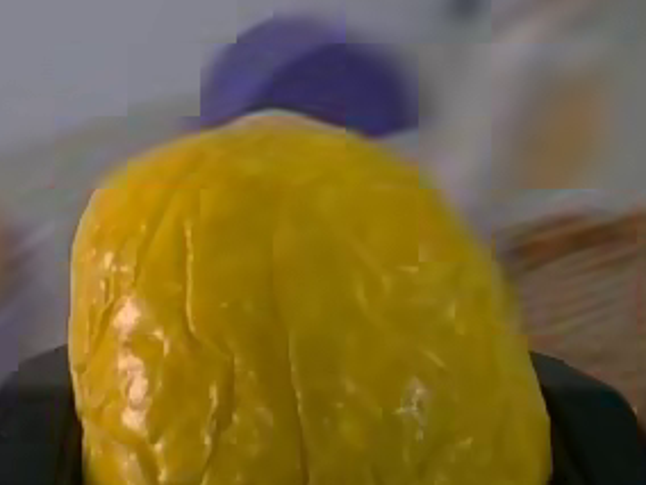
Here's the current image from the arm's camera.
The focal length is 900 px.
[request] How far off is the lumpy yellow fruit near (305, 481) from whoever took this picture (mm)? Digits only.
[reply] 63
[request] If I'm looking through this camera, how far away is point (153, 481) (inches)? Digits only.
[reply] 2.5
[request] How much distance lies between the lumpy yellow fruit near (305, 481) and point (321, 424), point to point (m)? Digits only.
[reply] 0.004
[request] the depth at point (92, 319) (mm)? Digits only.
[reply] 71
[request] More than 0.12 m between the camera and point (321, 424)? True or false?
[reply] False
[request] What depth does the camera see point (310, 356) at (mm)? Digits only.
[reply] 66
